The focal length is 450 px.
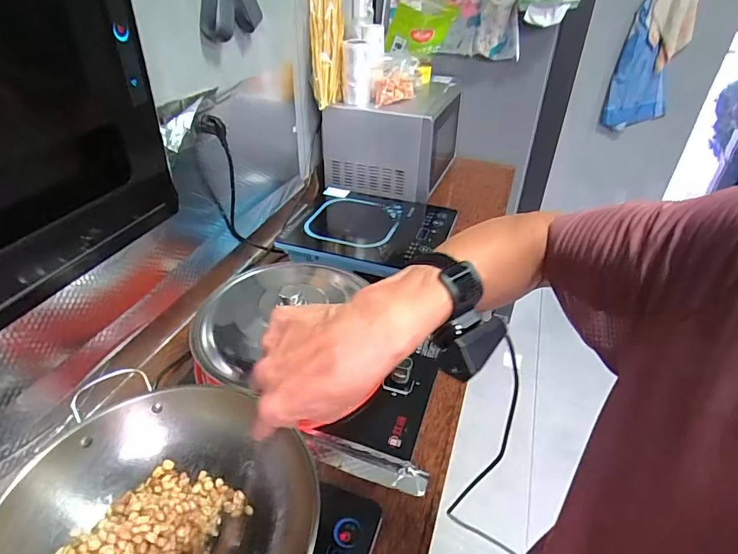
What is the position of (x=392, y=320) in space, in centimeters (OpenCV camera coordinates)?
(1.7, 3.1, 31.1)

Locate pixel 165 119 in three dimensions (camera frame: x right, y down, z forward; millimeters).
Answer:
(-344, -265, 754)

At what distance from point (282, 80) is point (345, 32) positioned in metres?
0.241

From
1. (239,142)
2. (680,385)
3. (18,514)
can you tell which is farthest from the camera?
(239,142)

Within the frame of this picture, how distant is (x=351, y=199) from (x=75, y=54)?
743 mm

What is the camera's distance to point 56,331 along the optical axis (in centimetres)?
86.8

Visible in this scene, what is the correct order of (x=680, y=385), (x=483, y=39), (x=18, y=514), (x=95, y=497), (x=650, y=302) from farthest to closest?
(x=483, y=39) → (x=95, y=497) → (x=18, y=514) → (x=650, y=302) → (x=680, y=385)

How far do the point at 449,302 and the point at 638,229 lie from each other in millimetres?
147

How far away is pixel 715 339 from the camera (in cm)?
25.2

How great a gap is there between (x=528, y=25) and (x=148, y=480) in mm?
1464

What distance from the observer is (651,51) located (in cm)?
212.2

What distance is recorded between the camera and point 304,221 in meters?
1.174

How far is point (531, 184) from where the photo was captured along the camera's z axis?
1.762 metres

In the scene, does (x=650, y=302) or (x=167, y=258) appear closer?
(x=650, y=302)

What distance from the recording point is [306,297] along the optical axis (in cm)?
81.0

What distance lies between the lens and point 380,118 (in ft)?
4.169

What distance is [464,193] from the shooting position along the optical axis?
1.545 metres

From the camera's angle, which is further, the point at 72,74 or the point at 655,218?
the point at 72,74

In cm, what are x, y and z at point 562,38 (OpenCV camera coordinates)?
(59.8, -74.0, 138.4)

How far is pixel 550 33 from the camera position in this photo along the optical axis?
4.459ft

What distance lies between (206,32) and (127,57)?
0.250 meters

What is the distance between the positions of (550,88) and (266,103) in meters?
0.972

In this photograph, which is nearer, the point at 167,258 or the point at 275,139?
the point at 167,258
